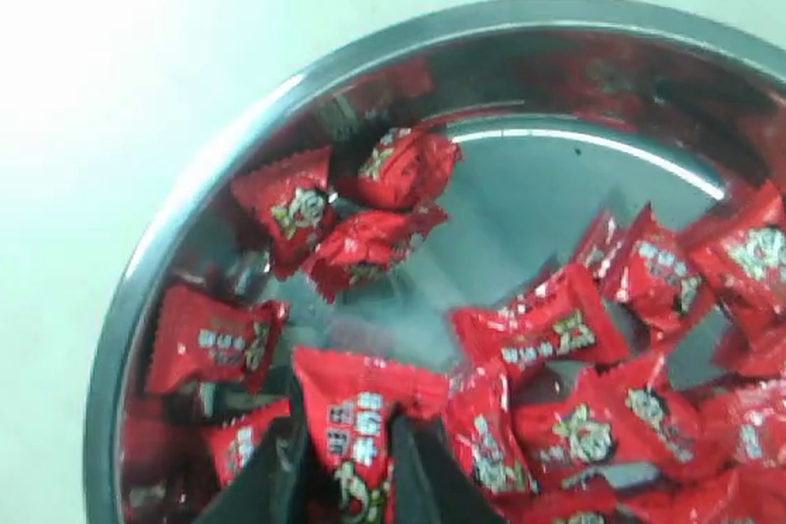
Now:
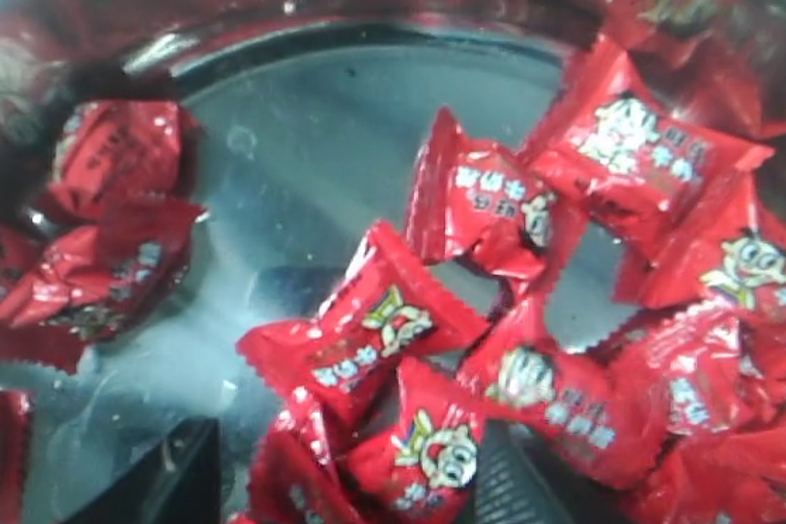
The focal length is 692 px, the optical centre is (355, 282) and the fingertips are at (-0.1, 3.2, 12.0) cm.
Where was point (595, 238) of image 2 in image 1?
[715, 316]
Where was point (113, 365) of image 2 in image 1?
[352, 304]
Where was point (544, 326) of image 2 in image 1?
[666, 367]
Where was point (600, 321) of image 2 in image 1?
[698, 374]
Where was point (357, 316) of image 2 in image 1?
[549, 321]
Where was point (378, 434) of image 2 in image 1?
[538, 405]
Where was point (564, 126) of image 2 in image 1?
[723, 234]
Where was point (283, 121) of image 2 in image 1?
[518, 173]
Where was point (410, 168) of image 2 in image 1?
[594, 231]
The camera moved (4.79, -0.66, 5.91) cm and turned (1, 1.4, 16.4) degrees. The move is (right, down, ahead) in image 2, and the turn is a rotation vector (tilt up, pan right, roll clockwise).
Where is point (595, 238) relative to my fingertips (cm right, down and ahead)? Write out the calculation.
In image 1: (715, 316)
Lens distortion: small
Without the rotation = (715, 316) rotated by (-1, -1.4, -16.4) degrees = (691, 228)
Disparity in x = 691 - 595 = 96 px
Pixels from centre = 691 - 355 = 336 px
Depth = (focal length * move right - pixels from centre * move ahead) / disparity = (692 * 4.79 - 336 * 5.91) / 96 = (3314.68 - 1985.76) / 96 = 1328.92 / 96 = 13.8 cm
Right of the camera = (x - centre x) * depth / focal length = (595 - 355) * 13.8 / 692 = 4.8 cm
Down from the camera = (y - centre y) * depth / focal length = (238 - 282) * 13.8 / 692 = -0.9 cm
Offset = (right, down, depth) - fingertips = (4.8, -0.9, 13.8) - (-0.1, 3.2, 12.0) = (4.9, -4.1, 1.8) cm
Between the fingers? no
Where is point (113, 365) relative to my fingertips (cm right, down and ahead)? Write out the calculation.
In image 1: (352, 304)
Lens distortion: small
Without the rotation = (352, 304) rotated by (-1, -1.4, -16.4) degrees = (343, 318)
Disparity in x = 343 - 113 = 230 px
Pixels from centre = 343 - 355 = -12 px
Depth = (focal length * move right - pixels from centre * move ahead) / disparity = (692 * 4.79 - (-12) * 5.91) / 230 = (3314.68 - (-70.92)) / 230 = 3385.6 / 230 = 14.7 cm
Right of the camera = (x - centre x) * depth / focal length = (113 - 355) * 14.7 / 692 = -5.1 cm
Down from the camera = (y - centre y) * depth / focal length = (365 - 282) * 14.7 / 692 = 1.8 cm
Offset = (right, down, depth) - fingertips = (-5.1, 1.8, 14.7) - (-0.1, 3.2, 12.0) = (-5.0, -1.4, 2.7) cm
Between the fingers? no
